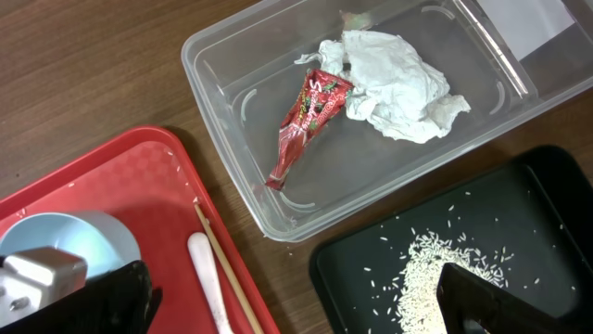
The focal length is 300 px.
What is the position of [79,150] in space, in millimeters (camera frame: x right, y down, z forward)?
(-248, -18, 344)

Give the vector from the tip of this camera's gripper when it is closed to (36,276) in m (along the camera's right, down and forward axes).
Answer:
(-0.151, 0.030, 0.080)

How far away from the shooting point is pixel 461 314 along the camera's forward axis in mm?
83

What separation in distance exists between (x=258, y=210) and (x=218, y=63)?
149 mm

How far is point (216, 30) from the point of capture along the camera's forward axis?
0.25 metres

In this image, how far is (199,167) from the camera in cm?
33.5

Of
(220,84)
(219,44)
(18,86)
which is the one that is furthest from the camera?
(18,86)

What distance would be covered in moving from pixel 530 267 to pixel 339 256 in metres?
0.19

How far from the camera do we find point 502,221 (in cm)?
30.7

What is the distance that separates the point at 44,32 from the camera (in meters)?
0.38

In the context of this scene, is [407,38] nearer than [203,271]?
No

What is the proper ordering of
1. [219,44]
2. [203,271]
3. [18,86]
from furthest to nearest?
1. [18,86]
2. [203,271]
3. [219,44]

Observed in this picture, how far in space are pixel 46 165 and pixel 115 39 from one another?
0.17m

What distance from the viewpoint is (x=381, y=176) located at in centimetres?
32.1

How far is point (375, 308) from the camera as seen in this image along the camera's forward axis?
297 mm

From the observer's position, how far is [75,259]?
19.8cm

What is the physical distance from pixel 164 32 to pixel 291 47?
164 millimetres

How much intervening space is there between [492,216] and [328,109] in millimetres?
203

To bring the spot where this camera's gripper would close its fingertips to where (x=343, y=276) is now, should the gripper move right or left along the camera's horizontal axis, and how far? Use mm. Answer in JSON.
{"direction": "right", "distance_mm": 50}

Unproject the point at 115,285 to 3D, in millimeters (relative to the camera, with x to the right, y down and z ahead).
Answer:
(-46, 31, 77)

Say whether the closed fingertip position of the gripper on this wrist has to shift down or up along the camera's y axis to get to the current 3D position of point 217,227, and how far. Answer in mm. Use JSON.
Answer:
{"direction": "down", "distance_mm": 28}

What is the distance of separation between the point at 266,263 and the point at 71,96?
304 millimetres

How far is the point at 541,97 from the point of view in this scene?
12.80 inches

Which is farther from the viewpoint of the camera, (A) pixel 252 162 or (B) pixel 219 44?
(A) pixel 252 162

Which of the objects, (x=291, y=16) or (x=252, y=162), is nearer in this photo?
(x=291, y=16)

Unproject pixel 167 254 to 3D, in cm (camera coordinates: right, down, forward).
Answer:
(-13.3, 9.3, 31.5)

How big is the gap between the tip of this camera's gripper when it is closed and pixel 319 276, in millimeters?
225
